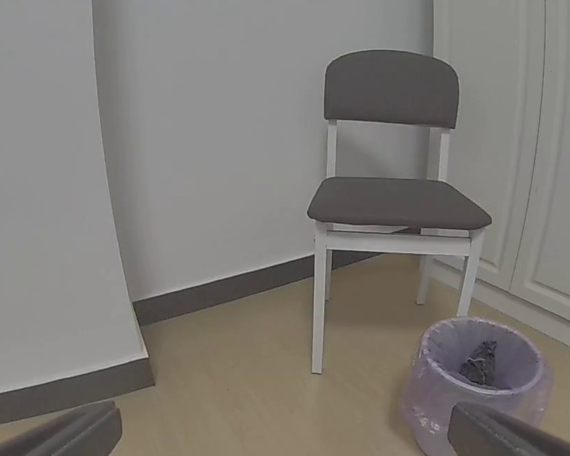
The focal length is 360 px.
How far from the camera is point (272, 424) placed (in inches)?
28.84

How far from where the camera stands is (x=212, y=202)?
1091mm

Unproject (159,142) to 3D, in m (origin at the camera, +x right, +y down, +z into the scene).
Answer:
(-0.344, -0.237, 0.956)

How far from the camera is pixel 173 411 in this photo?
75.9cm

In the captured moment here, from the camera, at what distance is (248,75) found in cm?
103.4

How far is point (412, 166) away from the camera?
149.5cm

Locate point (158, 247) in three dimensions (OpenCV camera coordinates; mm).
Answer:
(-374, 59, 1038)

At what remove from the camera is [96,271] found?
27.59 inches

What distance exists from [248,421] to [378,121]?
0.843m

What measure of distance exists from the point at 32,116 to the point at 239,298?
858 mm

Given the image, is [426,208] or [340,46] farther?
[340,46]

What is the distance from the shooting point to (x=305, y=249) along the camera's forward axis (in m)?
1.331

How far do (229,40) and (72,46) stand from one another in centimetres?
51.4

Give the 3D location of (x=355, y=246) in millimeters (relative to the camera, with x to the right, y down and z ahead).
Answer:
(149, 39, 759)

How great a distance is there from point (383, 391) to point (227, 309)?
57.2cm

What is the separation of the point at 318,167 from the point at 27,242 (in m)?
0.923

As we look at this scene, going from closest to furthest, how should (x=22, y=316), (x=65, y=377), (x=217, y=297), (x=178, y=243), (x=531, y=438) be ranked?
(x=531, y=438), (x=22, y=316), (x=65, y=377), (x=178, y=243), (x=217, y=297)

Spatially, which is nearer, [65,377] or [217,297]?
[65,377]

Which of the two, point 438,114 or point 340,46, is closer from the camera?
point 438,114

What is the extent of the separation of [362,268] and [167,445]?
98.9cm

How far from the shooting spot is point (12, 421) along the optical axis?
26.24 inches

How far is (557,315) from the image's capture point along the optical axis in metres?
0.916

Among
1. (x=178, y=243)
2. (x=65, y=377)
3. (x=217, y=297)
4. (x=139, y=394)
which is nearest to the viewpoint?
(x=65, y=377)
